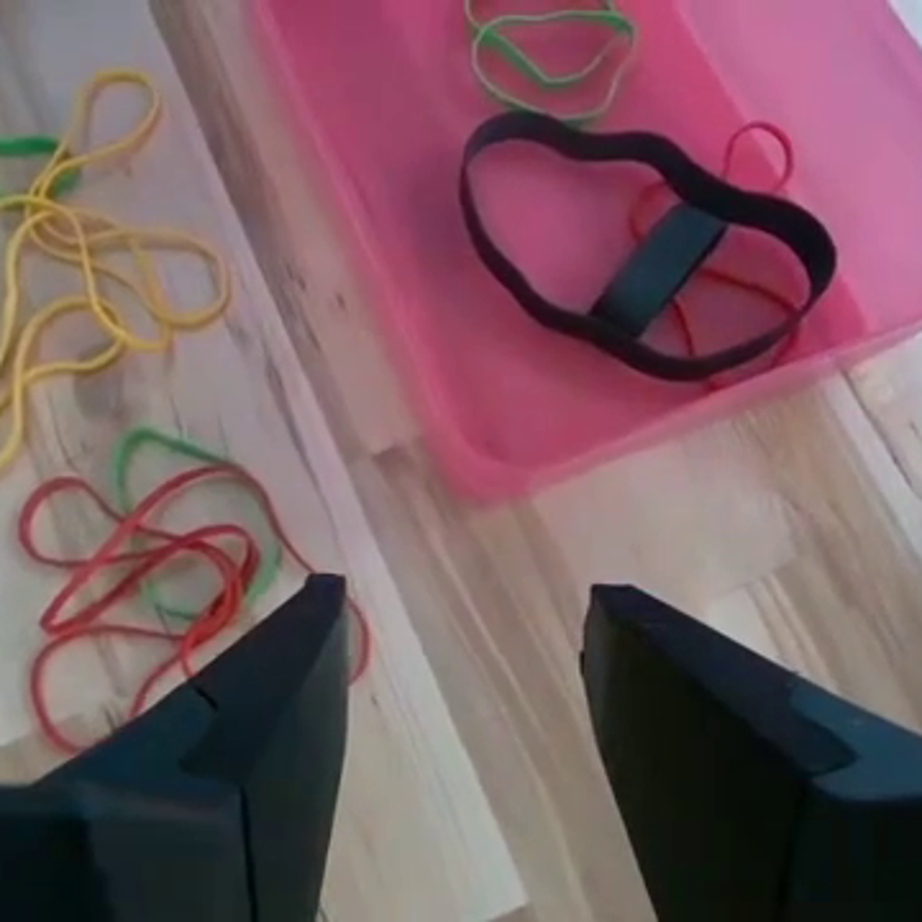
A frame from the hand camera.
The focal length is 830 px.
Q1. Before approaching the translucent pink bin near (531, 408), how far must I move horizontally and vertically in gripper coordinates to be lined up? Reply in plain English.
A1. The alignment correction needed for the translucent pink bin near (531, 408) in gripper coordinates is 0.034 m to the right and 0.026 m down.

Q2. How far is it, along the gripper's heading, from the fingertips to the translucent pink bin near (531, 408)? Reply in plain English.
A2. The approach-axis offset between the TCP and the translucent pink bin is 0.175 m.

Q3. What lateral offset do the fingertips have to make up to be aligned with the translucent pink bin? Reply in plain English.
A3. Compared with the fingertips, the translucent pink bin sits off to the side by 0.034 m to the right.

